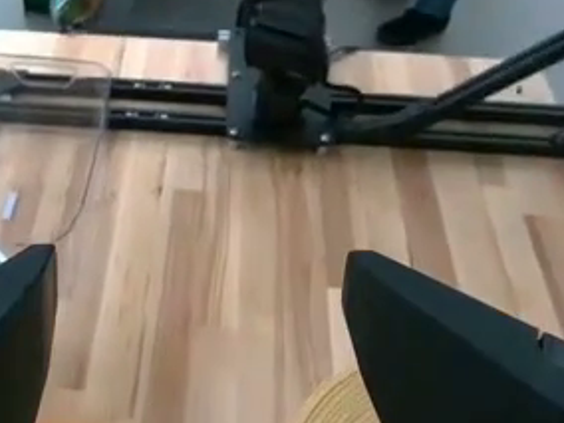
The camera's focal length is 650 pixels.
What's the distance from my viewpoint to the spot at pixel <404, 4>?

roughly 2518 millimeters

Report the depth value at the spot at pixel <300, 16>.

roughly 680 millimeters

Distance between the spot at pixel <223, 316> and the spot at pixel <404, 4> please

roughly 2134 millimeters

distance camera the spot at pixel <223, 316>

roughly 647 millimeters

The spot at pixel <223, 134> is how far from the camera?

roughly 810 millimeters

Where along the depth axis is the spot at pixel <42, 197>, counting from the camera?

roughly 699 millimeters

